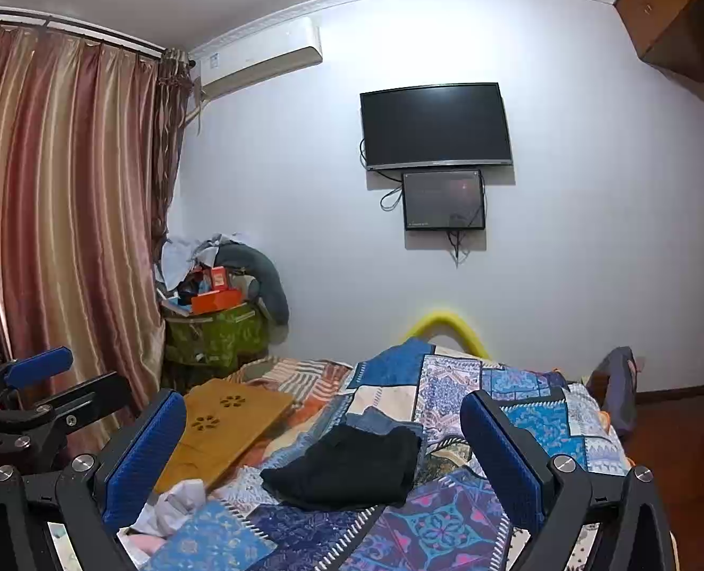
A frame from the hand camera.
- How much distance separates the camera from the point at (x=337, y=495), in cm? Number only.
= 42
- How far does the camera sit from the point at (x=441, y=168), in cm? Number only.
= 146
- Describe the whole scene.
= This is a bedroom with a bed covered in a colorful patchwork-patterned cover, with dark folded fabric lying on it. A screen is mounted on the white wall, with a smaller dark panel below it, and striped curtains hang on the left beneath an air conditioner. Robot grippers with blue pads are visible at the bottom of the view.
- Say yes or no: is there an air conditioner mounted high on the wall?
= Yes, a white air conditioner is mounted high on the wall.
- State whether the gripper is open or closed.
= The gripper is open.
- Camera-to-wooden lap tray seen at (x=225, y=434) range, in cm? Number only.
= 72
